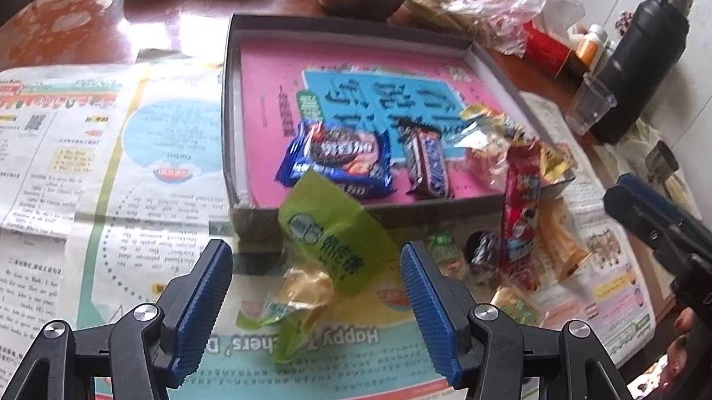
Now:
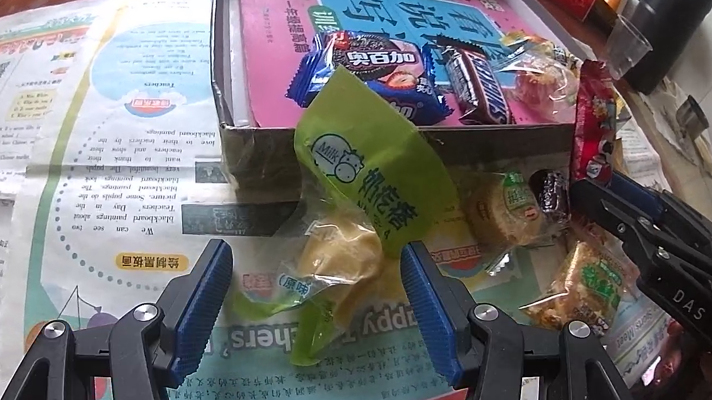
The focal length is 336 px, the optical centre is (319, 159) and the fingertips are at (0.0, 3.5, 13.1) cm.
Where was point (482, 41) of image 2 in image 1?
[443, 116]
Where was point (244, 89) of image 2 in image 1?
[244, 166]
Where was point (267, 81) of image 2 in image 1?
[262, 162]
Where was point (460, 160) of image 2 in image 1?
[408, 222]
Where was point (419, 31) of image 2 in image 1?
[387, 112]
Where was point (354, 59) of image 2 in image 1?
[326, 150]
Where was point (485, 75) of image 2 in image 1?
[433, 155]
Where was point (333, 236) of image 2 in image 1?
[301, 278]
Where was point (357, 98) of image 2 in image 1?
[321, 189]
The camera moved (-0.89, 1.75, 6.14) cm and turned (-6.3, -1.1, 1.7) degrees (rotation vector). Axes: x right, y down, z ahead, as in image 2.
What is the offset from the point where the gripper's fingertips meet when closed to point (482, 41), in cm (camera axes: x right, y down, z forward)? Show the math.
In image 1: (443, 116)
Lens distortion: too large to triangulate
Estimated depth ≈ 23.8 cm
Right of the camera ≈ 13.2 cm
Down from the camera ≈ -9.6 cm
From the fingertips = (right, down, depth) - fingertips = (13.2, -9.6, 23.8) - (0.0, 3.5, 13.1) = (13.2, -13.1, 10.7) cm
If I closed now, would that point be between the fingertips? no
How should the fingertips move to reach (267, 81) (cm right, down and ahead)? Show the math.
In image 1: (262, 162)
Lens distortion: small
Corrected for the turn = (262, 162) rotated by (6.3, 1.1, -1.7) degrees = (268, 127)
Parallax in y = 127 - 81 = 46 px
Pixels from centre = 127 - 159 = -32 px
Depth = (focal length · move down - pixels from centre · move ahead) / parallax = (336 · 1.75 - (-32) · 6.14) / 46 = (588 - (-196.48)) / 46 = 784.48 / 46 = 17.1 cm
Right of the camera ≈ -2.7 cm
Down from the camera ≈ -4.1 cm
From the fingertips = (right, down, depth) - fingertips = (-2.7, -4.1, 17.1) - (0.0, 3.5, 13.1) = (-2.7, -7.6, 4.0) cm
If I closed now, would that point be between the fingertips? no
